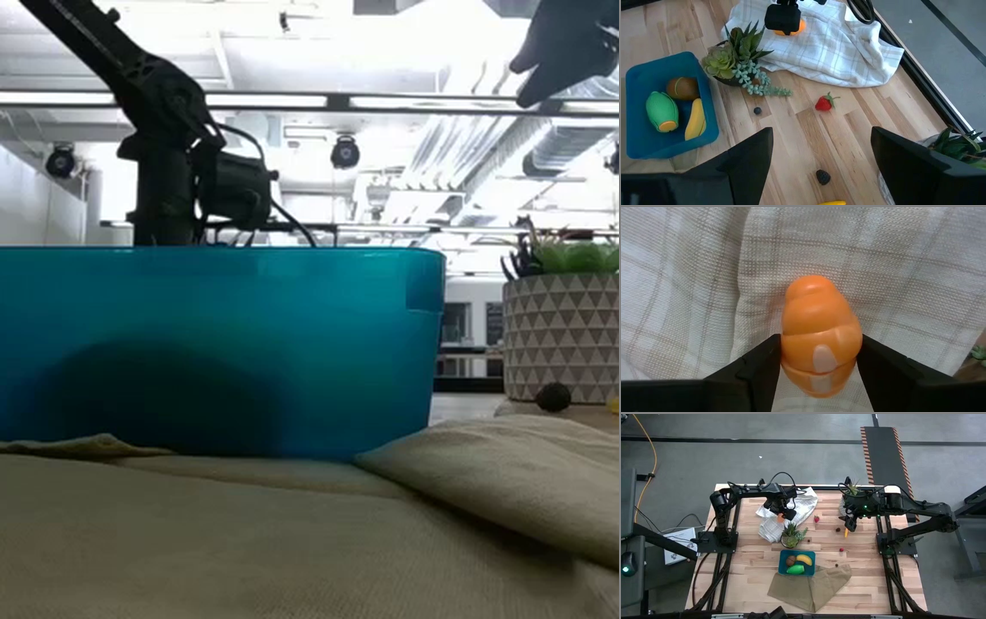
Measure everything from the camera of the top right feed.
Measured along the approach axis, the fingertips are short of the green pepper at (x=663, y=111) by 0.220 meters.
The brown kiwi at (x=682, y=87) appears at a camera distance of 0.357 meters.
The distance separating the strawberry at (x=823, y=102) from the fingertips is 0.267 meters.
